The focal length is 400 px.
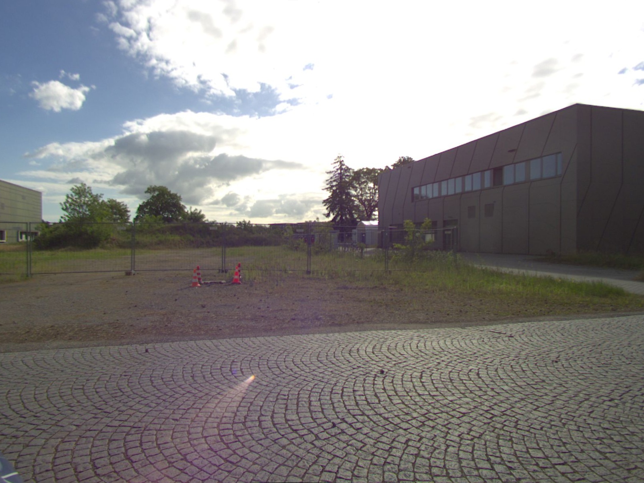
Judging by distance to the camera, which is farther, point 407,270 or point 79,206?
point 79,206

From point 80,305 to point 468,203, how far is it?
35208 mm

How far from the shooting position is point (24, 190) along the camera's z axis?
221ft

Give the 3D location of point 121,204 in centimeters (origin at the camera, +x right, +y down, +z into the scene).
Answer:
(-3818, -690, 7396)

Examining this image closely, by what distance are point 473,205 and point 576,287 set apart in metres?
26.2

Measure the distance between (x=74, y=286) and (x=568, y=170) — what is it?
97.5 ft

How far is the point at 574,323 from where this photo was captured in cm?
746

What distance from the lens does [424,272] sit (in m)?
17.8

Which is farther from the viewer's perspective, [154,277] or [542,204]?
[542,204]

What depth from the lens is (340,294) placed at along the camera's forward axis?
10712 millimetres

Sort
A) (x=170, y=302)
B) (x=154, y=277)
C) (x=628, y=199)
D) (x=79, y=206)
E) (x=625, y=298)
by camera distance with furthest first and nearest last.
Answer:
(x=79, y=206), (x=628, y=199), (x=154, y=277), (x=625, y=298), (x=170, y=302)

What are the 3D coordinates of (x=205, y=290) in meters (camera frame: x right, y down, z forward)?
(-3.35, 1.34, 11.25)

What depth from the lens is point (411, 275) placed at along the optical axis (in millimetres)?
16325

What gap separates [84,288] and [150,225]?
60349 mm

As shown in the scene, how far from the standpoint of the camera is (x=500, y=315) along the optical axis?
8.31 meters

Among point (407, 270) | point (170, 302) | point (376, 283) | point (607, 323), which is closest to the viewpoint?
point (607, 323)

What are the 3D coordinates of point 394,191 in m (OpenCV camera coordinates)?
(8.99, -6.09, 51.23)

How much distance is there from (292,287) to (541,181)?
2494cm

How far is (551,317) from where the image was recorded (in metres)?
8.11

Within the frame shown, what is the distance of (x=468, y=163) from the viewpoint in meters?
37.7

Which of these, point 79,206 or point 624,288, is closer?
point 624,288

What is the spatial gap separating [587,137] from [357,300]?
25.8 m

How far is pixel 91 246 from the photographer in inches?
1837
